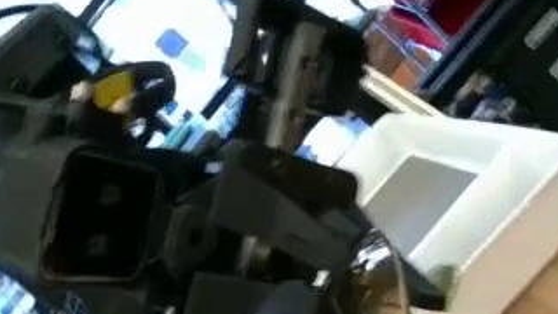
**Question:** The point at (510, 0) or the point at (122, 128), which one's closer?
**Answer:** the point at (122, 128)

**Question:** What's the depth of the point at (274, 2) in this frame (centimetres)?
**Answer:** 21.8 cm

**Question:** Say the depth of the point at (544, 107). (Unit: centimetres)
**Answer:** 67.4 cm

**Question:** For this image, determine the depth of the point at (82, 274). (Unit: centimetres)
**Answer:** 19.0 cm

